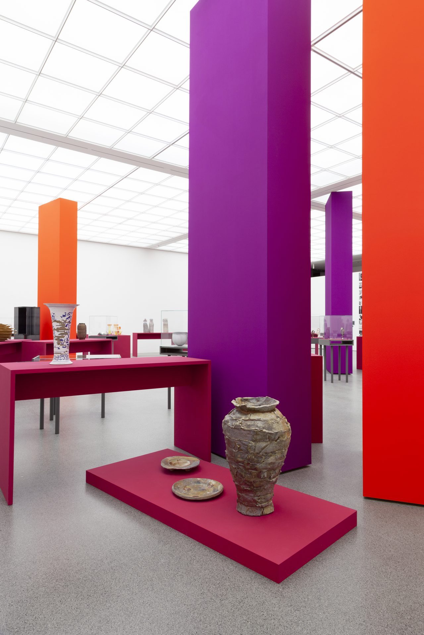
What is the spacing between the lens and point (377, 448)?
89.1 inches

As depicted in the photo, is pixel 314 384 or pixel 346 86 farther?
pixel 346 86

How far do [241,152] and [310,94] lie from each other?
66 centimetres

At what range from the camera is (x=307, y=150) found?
286 cm

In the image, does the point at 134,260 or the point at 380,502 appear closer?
the point at 380,502

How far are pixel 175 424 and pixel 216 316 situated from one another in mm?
928

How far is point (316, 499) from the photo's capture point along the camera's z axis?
6.86ft

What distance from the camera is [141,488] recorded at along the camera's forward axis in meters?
2.20

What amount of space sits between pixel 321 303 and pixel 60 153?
38.7ft

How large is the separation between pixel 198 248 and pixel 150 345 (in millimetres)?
11500

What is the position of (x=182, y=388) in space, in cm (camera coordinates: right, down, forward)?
(-23, 55, 316)

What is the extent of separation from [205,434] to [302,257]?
54.9 inches

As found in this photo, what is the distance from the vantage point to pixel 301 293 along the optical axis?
2.79 meters

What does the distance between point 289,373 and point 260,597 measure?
1488 mm

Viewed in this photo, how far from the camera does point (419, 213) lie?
84.8 inches

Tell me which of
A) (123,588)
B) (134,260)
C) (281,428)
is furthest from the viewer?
(134,260)

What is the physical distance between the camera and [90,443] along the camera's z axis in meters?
3.32

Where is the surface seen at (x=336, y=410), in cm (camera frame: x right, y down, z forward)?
(144, 108, 478)

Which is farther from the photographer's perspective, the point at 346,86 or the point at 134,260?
the point at 134,260

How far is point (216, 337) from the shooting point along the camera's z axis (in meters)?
3.00

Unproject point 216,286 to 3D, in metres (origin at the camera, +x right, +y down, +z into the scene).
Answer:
(0.03, -0.22, 2.99)

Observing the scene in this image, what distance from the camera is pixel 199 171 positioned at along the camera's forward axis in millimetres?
3184

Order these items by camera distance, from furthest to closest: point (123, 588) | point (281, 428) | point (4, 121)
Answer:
point (4, 121) → point (281, 428) → point (123, 588)
